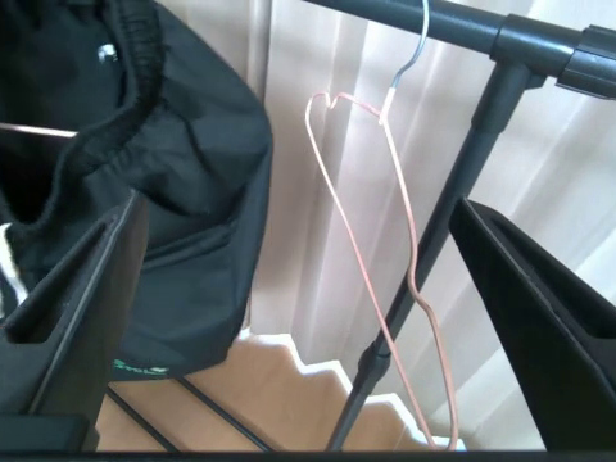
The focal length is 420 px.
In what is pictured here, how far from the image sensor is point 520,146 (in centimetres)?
68.6

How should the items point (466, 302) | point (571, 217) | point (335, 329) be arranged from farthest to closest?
point (335, 329)
point (466, 302)
point (571, 217)

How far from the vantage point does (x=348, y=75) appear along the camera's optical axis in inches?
31.61

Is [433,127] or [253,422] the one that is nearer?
[433,127]

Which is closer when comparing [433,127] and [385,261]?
[433,127]

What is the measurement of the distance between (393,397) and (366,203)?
70.9 cm

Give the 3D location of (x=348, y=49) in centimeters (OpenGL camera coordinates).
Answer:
(7.5, 34.0, -77.6)

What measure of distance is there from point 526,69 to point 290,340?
4.302ft

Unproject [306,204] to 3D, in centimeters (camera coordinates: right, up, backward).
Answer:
(-0.6, 6.8, -107.3)

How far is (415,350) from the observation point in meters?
1.157

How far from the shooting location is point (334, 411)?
1301 mm

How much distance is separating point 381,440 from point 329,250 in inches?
25.00

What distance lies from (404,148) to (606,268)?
394 millimetres

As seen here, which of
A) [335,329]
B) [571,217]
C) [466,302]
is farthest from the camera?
[335,329]

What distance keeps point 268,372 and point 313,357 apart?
0.522ft

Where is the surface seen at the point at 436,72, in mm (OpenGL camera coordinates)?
(216, 267, -710)

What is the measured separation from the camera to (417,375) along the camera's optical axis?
3.949 feet

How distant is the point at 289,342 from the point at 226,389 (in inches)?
11.11

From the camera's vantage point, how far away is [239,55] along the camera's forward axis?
85.7 cm

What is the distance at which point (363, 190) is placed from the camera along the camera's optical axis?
3.101ft

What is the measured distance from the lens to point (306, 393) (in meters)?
1.332

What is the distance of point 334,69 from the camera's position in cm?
81.2

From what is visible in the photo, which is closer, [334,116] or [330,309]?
[334,116]
